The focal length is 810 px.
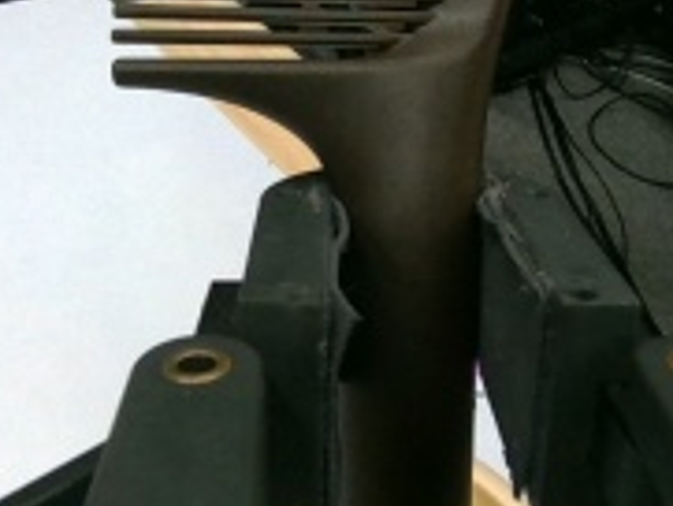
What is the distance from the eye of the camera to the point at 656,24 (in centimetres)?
179.0

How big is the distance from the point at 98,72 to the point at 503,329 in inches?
16.43

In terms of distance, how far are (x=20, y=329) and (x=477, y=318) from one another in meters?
0.283

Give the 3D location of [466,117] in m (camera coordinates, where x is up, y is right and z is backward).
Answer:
(0.014, 0.014, -0.084)

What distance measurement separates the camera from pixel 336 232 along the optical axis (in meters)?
0.085

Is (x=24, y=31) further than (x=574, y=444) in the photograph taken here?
Yes

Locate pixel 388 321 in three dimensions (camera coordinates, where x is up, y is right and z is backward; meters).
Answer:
(-0.007, 0.006, -0.089)

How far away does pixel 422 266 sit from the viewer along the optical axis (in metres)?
0.088

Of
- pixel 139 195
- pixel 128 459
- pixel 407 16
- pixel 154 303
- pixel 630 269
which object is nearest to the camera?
pixel 128 459

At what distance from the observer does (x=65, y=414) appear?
1.025ft

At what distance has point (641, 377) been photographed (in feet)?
0.224

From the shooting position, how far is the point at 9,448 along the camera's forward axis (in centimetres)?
30.0

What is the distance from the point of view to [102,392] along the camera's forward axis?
1.054 feet

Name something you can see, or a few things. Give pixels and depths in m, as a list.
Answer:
- dark brown comb [395, 65]: 0.081 m

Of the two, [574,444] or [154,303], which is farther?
[154,303]

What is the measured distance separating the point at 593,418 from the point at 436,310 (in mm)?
21

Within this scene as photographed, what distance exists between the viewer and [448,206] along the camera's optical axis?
87 mm

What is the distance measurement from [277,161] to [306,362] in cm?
36.6
